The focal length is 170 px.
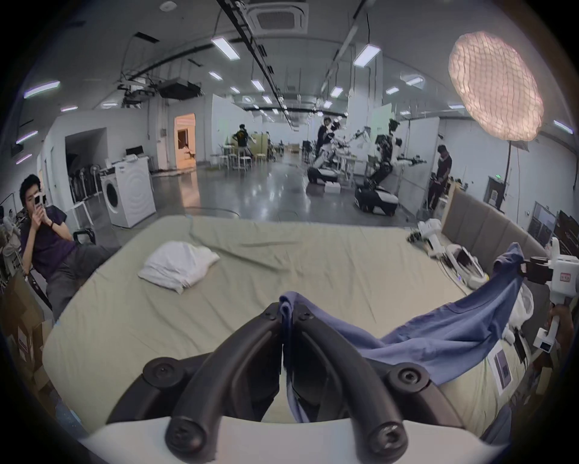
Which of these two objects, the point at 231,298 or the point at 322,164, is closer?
the point at 231,298

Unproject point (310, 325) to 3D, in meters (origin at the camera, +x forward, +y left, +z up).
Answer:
(0.077, -0.010, -0.047)

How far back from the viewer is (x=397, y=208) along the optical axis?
283.8 centimetres

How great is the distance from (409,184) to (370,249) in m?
2.838

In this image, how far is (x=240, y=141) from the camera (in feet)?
17.628

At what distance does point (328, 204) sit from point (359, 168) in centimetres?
233.3

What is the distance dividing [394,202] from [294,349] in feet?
9.352

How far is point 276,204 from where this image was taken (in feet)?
8.389

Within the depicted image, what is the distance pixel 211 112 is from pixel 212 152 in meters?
1.610

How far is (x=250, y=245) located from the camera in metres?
0.706

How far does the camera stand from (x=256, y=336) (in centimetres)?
6.9

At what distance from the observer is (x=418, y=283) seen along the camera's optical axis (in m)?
0.535

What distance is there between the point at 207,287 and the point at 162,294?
0.158 m

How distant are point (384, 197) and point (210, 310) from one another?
8.691ft

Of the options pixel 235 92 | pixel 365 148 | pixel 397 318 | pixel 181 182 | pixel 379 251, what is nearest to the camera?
pixel 397 318

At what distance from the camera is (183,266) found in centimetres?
50.8

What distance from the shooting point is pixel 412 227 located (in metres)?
2.138

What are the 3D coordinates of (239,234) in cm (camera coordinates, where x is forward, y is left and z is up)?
(78.0, 23.4, -1.1)

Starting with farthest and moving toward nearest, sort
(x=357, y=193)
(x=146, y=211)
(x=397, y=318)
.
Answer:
1. (x=357, y=193)
2. (x=146, y=211)
3. (x=397, y=318)

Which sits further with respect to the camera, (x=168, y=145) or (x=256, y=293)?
(x=168, y=145)

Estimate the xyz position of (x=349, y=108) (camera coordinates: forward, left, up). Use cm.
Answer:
(444.3, -196.5, 407.2)

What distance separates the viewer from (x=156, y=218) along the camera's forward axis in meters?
1.905

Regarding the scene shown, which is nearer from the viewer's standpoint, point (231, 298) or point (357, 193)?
point (231, 298)
